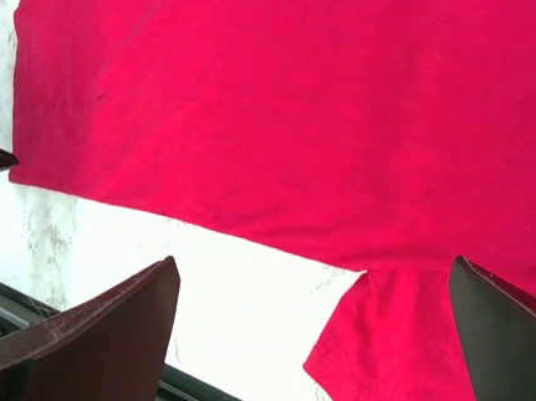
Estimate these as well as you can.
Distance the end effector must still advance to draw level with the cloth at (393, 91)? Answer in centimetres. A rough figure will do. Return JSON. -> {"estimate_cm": 18}
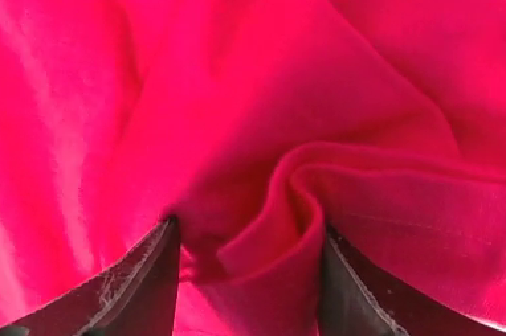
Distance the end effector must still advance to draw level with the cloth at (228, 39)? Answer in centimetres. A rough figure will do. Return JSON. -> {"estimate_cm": 3}
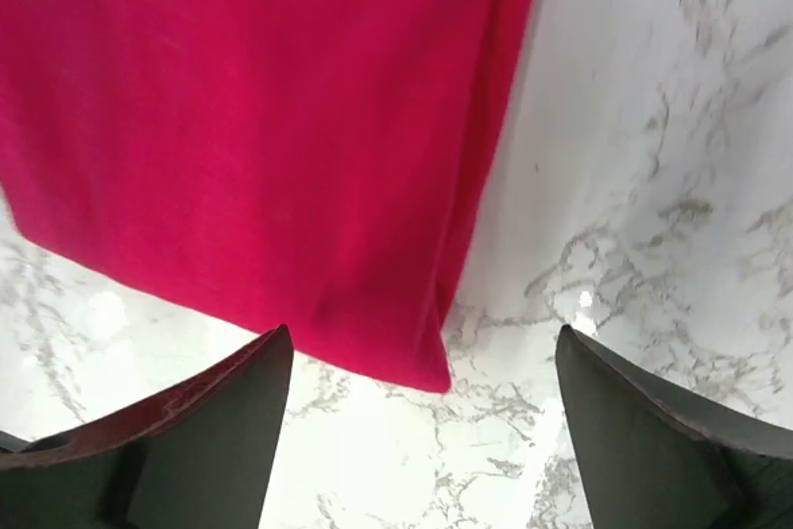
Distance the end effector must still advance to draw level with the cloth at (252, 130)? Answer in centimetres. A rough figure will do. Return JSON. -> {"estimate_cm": 5}
